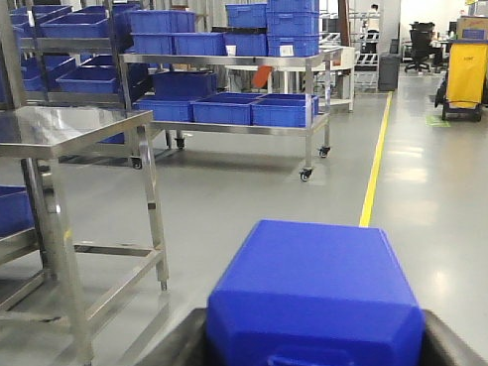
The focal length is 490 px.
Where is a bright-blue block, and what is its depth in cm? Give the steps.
Location: (314, 326)
Opposite edges: (207, 346), (420, 352)
Size in pixels = sqrt((420 - 207)^2 + (352 - 346)^2) = 213 px
Physical size: about 4.4 cm
Distance from the camera = focal length * physical size / size in pixels = 490 * 4.4 / 213 = 10.1 cm
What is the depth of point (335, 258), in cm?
12.9
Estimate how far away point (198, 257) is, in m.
2.47
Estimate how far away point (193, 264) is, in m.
2.40
